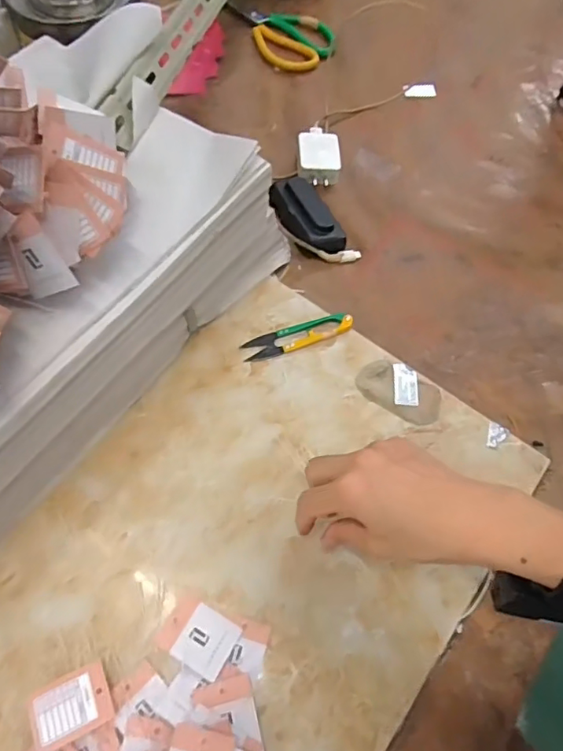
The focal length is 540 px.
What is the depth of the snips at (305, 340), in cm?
48.3
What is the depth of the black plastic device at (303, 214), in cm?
55.5
